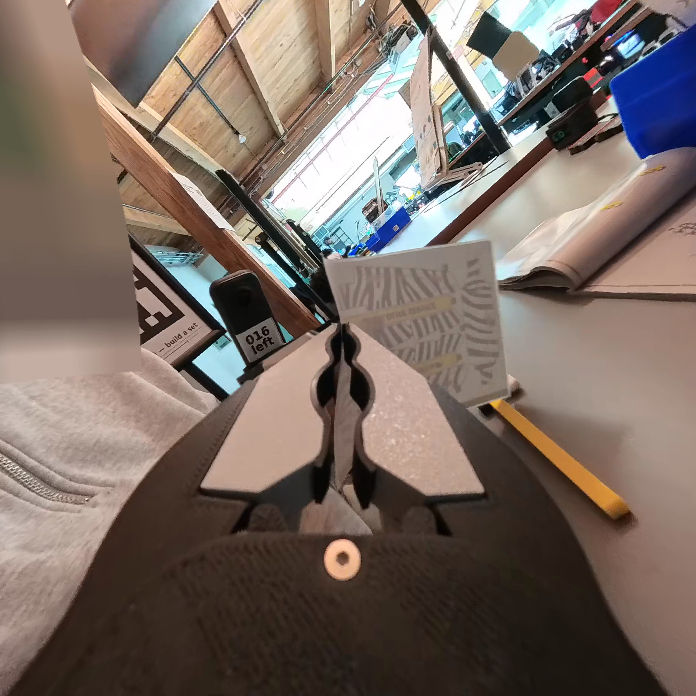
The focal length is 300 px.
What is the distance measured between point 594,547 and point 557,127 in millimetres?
780

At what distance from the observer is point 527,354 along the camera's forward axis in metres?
0.233

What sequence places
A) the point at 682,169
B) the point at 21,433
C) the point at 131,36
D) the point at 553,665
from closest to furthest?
1. the point at 553,665
2. the point at 21,433
3. the point at 682,169
4. the point at 131,36

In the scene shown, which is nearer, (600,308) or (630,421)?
(630,421)

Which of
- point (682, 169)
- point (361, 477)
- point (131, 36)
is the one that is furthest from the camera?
point (131, 36)

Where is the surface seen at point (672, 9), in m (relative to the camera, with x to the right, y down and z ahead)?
(0.211, -0.220, 0.201)

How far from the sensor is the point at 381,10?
4790 millimetres

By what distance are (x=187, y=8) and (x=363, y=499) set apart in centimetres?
272.2

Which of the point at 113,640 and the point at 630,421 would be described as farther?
the point at 630,421

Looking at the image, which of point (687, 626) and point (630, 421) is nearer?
point (687, 626)

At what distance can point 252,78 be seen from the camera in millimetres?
3743

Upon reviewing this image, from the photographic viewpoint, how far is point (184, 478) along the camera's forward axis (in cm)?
6.6

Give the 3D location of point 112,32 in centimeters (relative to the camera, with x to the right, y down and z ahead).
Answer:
(-130.8, -175.5, 168.8)

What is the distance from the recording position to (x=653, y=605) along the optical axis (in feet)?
0.321

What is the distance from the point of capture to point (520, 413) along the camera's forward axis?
7.69 inches

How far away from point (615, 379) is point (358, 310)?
14.7 cm

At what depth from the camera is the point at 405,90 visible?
3.884 m

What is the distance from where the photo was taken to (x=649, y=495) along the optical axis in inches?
4.69

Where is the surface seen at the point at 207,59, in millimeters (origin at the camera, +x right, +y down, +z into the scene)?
(-1518, -3122, 3293)

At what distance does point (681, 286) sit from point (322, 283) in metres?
1.006

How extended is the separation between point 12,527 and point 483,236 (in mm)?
668

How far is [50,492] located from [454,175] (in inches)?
56.99

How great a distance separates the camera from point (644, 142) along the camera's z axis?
265 millimetres
